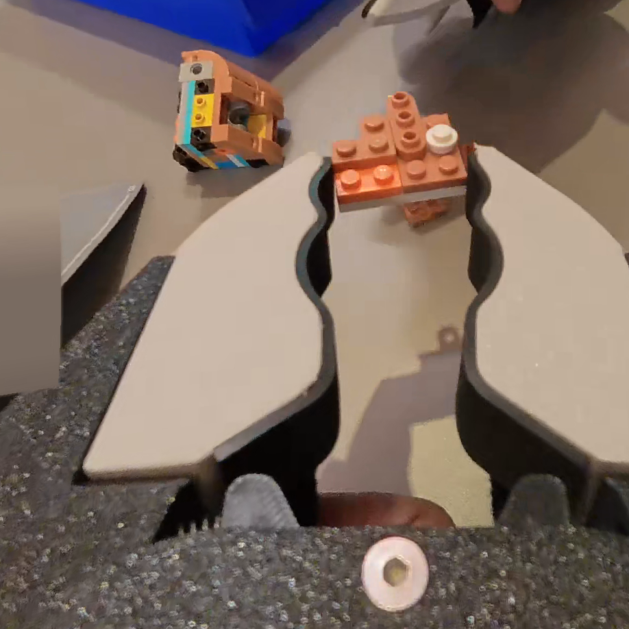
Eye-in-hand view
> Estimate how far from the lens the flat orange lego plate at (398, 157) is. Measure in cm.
13.1 centimeters
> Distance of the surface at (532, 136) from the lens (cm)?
24.2 centimeters
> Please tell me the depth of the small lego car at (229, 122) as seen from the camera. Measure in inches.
10.0 inches
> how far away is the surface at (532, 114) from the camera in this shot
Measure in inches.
9.8 inches
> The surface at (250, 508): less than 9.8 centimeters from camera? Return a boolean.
true
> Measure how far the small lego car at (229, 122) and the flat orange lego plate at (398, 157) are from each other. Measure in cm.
14.6 centimeters
